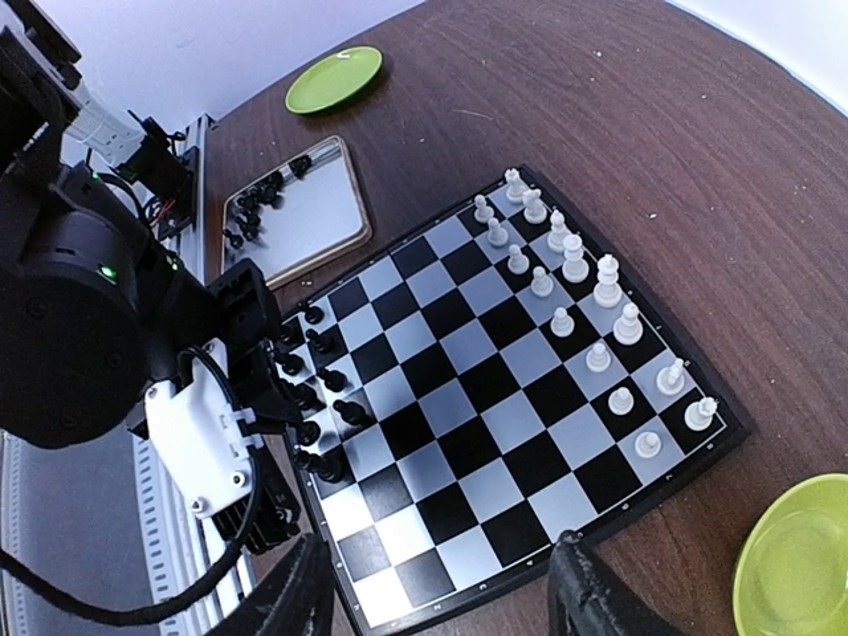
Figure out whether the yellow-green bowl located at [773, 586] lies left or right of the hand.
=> right
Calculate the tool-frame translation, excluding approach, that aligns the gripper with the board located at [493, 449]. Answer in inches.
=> 1.5 inches to the right, 3.9 inches down
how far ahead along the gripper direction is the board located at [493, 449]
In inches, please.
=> 6.0 inches
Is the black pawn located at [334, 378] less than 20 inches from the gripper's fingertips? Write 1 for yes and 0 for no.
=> 1
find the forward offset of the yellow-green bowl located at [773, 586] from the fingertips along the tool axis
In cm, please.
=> 3.9 centimetres
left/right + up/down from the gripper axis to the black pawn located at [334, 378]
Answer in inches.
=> 2.9 inches to the left, 3.4 inches down
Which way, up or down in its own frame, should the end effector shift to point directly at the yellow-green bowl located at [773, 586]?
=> down
